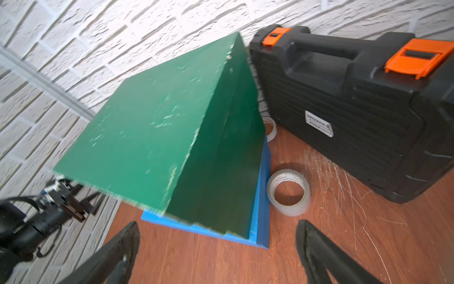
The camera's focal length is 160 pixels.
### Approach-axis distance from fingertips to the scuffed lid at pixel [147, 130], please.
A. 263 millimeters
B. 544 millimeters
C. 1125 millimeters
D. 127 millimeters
D

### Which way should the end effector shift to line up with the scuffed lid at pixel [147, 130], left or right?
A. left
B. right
A

